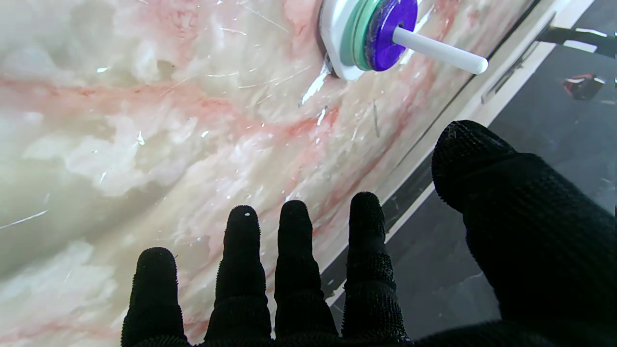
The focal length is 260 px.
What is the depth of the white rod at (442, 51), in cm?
17.3
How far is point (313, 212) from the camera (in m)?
0.388
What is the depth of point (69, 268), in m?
0.153
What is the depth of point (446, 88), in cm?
52.6
